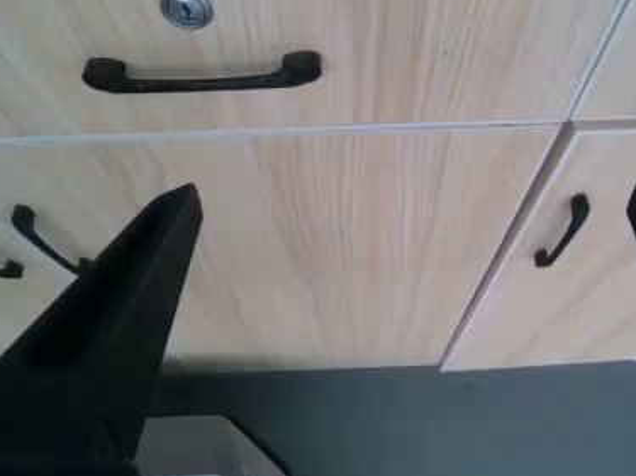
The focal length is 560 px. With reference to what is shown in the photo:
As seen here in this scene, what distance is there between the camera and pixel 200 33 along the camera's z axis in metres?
0.293

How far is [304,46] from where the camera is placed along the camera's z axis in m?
0.302

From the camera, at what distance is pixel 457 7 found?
0.914ft

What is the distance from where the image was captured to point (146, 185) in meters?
0.439

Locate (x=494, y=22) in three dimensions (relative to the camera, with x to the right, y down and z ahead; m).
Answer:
(0.096, -0.117, 0.287)

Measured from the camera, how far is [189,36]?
29.5 centimetres

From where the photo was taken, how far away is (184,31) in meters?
0.292

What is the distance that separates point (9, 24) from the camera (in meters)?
0.289

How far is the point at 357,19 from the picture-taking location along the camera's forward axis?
28.5cm

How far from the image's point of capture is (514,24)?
28.8 centimetres
